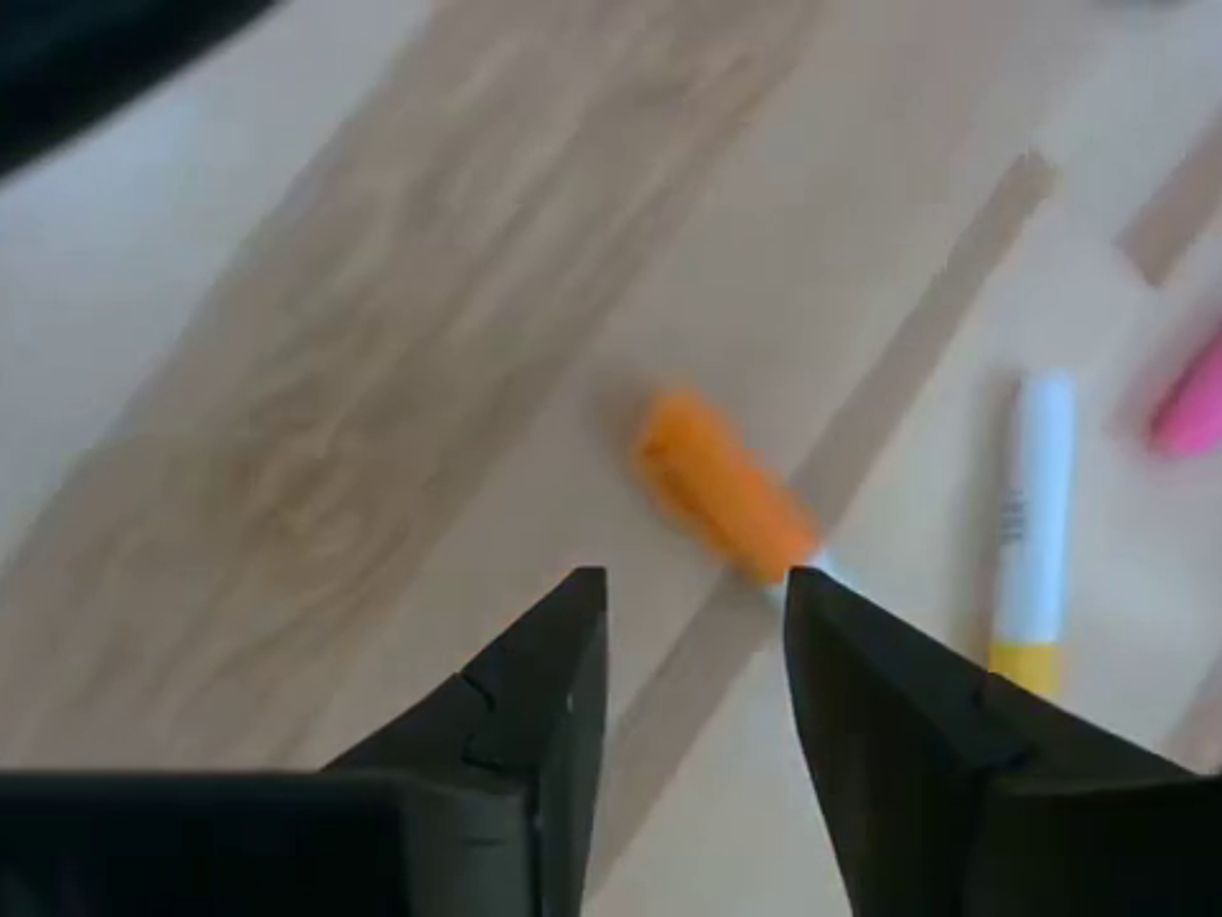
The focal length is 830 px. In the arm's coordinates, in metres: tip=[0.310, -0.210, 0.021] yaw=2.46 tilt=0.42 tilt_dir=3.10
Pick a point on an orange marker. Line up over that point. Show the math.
Orange marker: at (709, 482)
Going straight down, the gripper lands at: (629, 565)
Gap right in the image ≈ 0.010 m
Gap up in the image ≈ 0.015 m
Image right, in the arm's axes = (cos(yaw), sin(yaw)) = (cos(2.46), sin(2.46)) = (-0.777, 0.630)
Image up, in the arm's axes = (-sin(yaw), cos(yaw)) = (-0.630, -0.777)
Move = gap right × image right + gap up × image up = 0.010 × (-0.777, 0.630) + 0.015 × (-0.630, -0.777) = (-0.017, -0.005) m
Target = tip + move = (0.310, -0.210) + (-0.017, -0.005) = (0.293, -0.215) m
Length of the move = √((-0.017)² + (-0.005)²) = 0.018 m
Lined up already (within 0.02 m)? 0.018 < 0.02, so yes
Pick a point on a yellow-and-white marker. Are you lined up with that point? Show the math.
Yellow-and-white marker: at (1024, 658)
Going straight down, the gripper lands at: (629, 565)
Gap right in the image ≈ 0.076 m
Gap up in the image ≈ -0.022 m
Image right, in the arm's axes = (cos(yaw), sin(yaw)) = (cos(2.46), sin(2.46)) = (-0.777, 0.630)
Image up, in the arm's axes = (-sin(yaw), cos(yaw)) = (-0.630, -0.777)
Move = gap right × image right + gap up × image up = 0.076 × (-0.777, 0.630) + (-0.022) × (-0.630, -0.777) = (-0.045, 0.065) m
Target = tip + move = (0.310, -0.210) + (-0.045, 0.065) = (0.265, -0.145) m
Length of the move = √((-0.045)² + 0.065²) = 0.079 m
Lined up (within 0.02 m)? 0.079 ≥ 0.02, so no
